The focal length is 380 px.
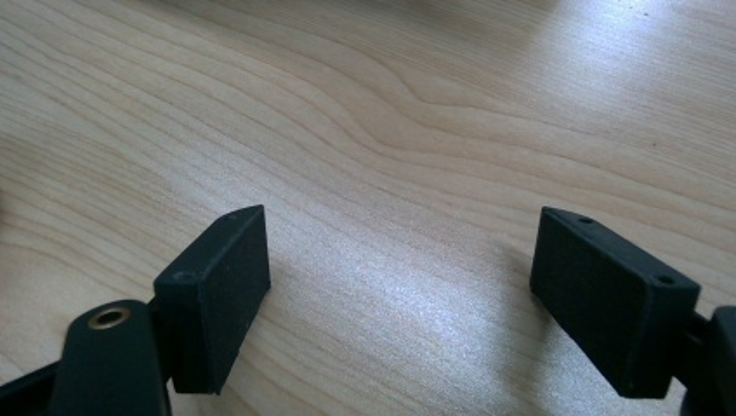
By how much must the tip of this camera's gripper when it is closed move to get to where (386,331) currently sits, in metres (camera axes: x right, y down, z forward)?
(-0.002, 0.036, 0.019)

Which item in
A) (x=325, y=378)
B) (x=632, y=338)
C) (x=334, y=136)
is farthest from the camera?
(x=334, y=136)

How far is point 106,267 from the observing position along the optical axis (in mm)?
138

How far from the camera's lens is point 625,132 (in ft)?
0.572

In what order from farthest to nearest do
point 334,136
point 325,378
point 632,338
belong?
point 334,136, point 325,378, point 632,338

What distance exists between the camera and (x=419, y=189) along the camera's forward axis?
0.521 ft

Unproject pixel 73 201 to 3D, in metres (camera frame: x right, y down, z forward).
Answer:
(-0.119, -0.003, 0.152)

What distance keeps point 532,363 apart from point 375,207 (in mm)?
79

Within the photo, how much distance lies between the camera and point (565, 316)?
92 mm

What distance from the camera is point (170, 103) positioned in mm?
179

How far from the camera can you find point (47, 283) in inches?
5.31

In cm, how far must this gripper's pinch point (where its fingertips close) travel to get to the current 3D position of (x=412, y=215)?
4.2

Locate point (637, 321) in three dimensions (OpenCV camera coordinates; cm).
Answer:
(4.9, 2.1, 6.9)

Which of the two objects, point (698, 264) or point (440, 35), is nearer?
point (698, 264)

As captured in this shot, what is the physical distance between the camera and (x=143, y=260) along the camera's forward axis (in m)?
0.140

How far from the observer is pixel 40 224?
0.146 meters

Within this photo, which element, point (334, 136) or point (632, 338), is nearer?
point (632, 338)

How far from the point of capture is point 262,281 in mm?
100

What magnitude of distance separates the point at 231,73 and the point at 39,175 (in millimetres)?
94

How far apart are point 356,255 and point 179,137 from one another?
97mm

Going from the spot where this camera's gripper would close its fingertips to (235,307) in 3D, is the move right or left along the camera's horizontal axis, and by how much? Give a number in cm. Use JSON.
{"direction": "left", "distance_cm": 3.7}

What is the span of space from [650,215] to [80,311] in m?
0.220

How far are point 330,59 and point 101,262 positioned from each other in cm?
13.8

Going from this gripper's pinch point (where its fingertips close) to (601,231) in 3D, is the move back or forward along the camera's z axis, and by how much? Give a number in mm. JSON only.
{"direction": "back", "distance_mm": 26}

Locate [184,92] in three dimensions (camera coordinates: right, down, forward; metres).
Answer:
(-0.089, -0.056, 0.183)

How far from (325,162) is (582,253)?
109mm

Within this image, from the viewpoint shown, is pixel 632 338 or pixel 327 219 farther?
pixel 327 219
